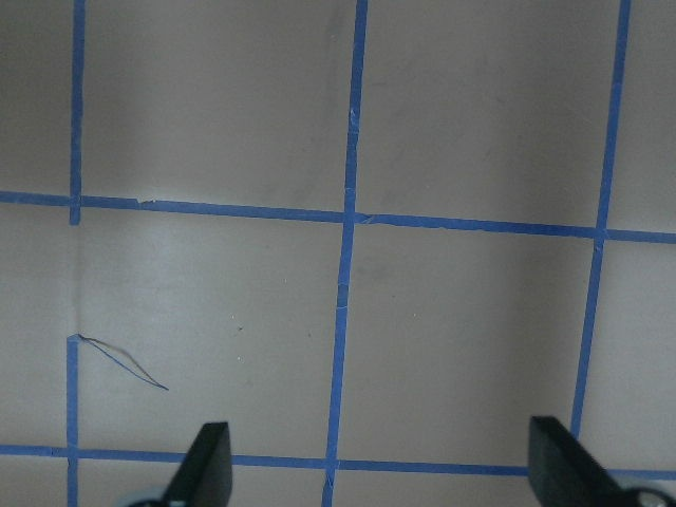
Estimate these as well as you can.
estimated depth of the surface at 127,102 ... 43cm
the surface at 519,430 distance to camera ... 49cm
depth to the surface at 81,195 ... 44cm
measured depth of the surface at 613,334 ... 48cm
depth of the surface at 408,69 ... 44cm
